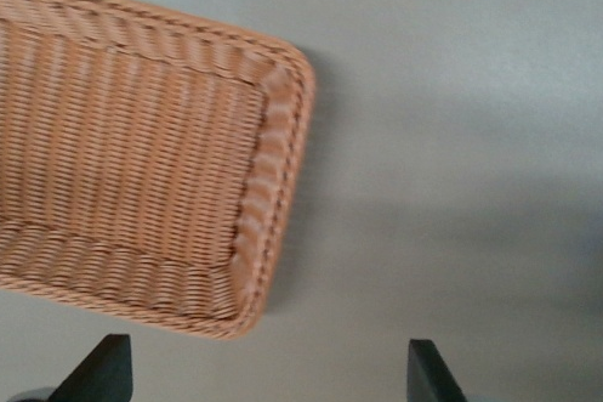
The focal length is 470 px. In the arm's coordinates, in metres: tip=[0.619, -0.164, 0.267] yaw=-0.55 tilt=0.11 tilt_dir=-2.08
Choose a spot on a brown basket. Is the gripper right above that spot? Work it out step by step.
Brown basket: pixel (106, 143)
Spot straight below the gripper: (285, 213)
Error right in the image ≈ -0.158 m
Error up in the image ≈ 0.052 m
Image right, in the arm's axes = (cos(yaw), sin(yaw)) = (cos(-0.55), sin(-0.55)) = (0.853, -0.523)
Image up, in the arm's axes = (-sin(yaw), cos(yaw)) = (0.523, 0.853)
Move = error right × image right + error up × image up = -0.158 × (0.853, -0.523) + 0.052 × (0.523, 0.853) = (-0.108, 0.127) m
Goal = tip + move = (0.619, -0.164) + (-0.108, 0.127) = (0.511, -0.037) m
Distance to move = √((-0.108)² + 0.127²) = 0.167 m
Lined up (within 0.02 m)? 0.167 ≥ 0.02, so no
